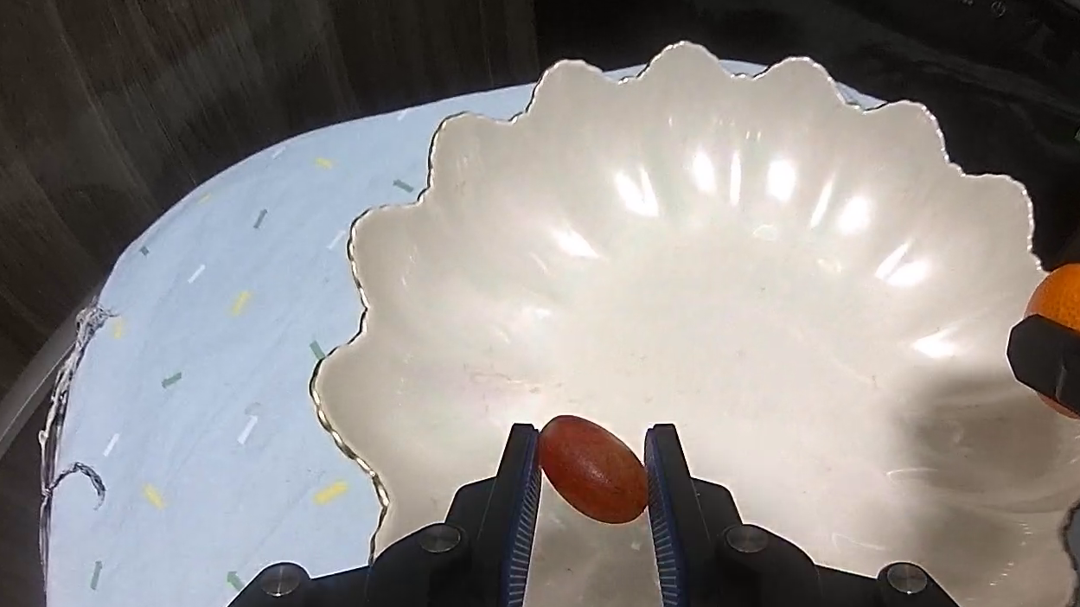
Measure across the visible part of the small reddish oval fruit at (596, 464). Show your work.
True size ≈ 1.8 cm
Edge pixels: (568, 504), (617, 436)
Apparent size = √((617 - 568)² + (504 - 436)²) = 84 px
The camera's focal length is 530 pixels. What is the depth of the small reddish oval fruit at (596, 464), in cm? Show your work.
Distance from the camera = focal length × true size / apparent size = 530 × 1.8 / 84 = 11.4 cm
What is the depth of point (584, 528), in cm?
16.5
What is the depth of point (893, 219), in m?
0.221
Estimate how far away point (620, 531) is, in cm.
16.5
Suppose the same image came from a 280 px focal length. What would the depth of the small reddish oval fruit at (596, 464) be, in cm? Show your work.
Distance from the camera = focal length × true size / apparent size = 280 × 1.8 / 84 = 6.0 cm
